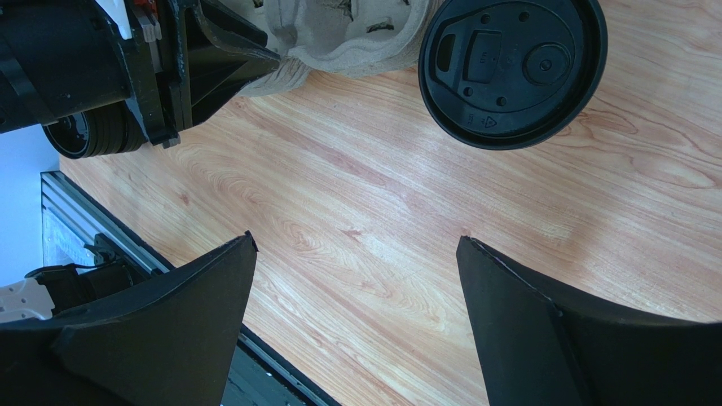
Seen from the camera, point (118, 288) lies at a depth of 55.9cm.
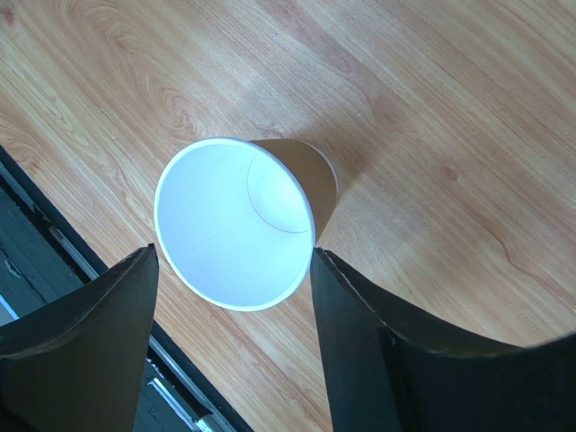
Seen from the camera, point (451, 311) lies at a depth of 28.1cm.
